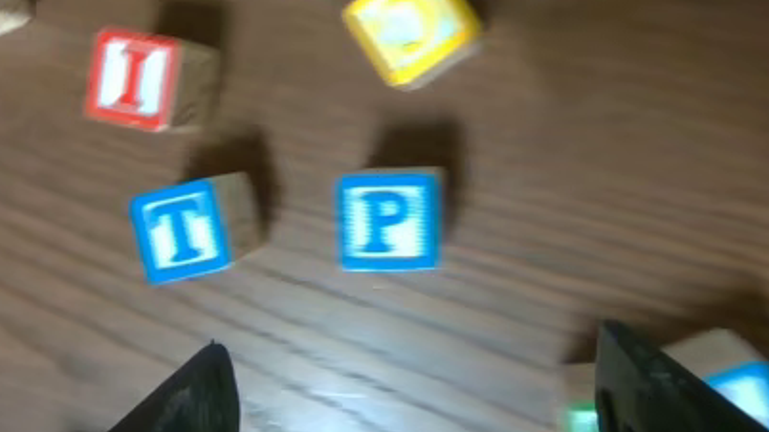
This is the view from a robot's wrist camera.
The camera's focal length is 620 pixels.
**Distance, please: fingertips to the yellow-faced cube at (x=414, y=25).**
roughly 120 millimetres

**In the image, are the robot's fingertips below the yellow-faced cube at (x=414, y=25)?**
yes

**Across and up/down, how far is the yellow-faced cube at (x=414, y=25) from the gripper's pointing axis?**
right: 4 millimetres, up: 30 millimetres

